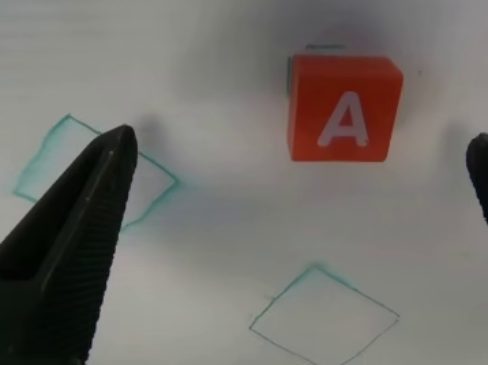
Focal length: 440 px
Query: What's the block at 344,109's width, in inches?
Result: Maybe 1.2 inches.
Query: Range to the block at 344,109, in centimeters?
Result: About 12.5 centimeters from the camera.
